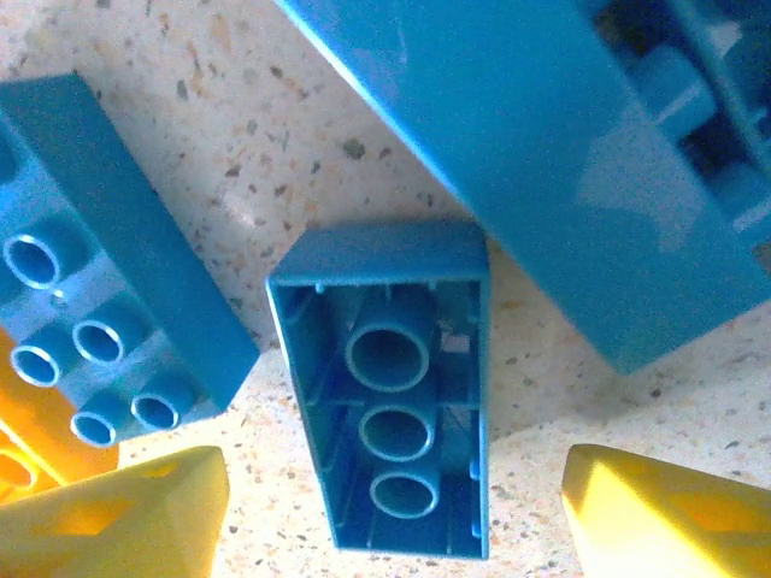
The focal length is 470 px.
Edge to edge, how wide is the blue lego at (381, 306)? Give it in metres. The real width of the blue lego at (381, 306) is roughly 0.03 metres.
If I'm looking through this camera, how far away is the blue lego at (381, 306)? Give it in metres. From the lens, the blue lego at (381, 306) is about 0.07 metres away.
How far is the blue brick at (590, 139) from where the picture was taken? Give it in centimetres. The distance between the lens and the blue brick at (590, 139) is 5 centimetres.
